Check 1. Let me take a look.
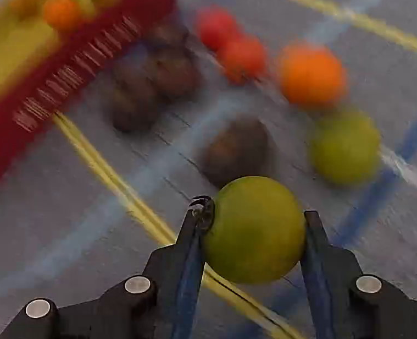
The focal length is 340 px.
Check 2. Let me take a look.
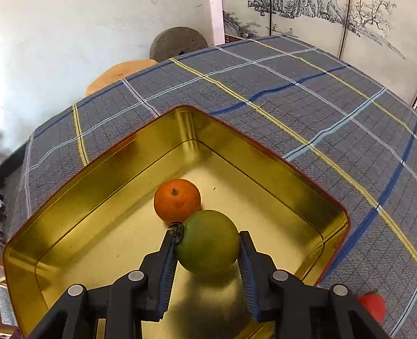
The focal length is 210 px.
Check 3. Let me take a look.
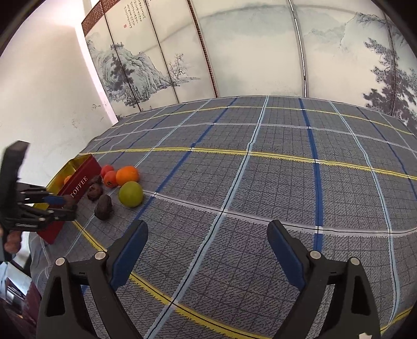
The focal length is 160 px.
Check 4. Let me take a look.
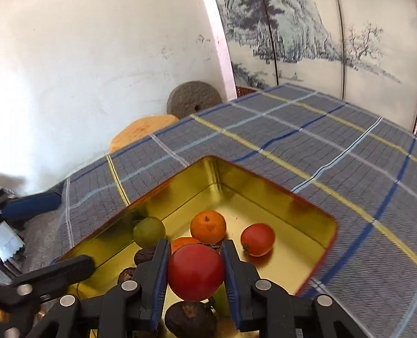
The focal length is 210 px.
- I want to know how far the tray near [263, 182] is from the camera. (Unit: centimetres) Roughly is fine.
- 21 cm.
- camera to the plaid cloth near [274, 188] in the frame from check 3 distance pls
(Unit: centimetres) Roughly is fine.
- 18 cm.
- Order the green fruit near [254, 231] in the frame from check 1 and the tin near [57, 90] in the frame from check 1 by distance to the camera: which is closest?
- The green fruit.
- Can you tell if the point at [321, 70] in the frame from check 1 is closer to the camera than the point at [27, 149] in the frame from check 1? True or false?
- True.
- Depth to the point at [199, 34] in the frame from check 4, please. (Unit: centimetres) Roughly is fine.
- 145 cm.
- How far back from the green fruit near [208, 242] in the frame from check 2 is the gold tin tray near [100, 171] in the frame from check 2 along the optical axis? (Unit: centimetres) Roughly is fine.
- 7 cm.
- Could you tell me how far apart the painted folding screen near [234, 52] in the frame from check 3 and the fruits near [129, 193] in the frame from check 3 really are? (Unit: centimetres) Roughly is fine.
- 81 cm.
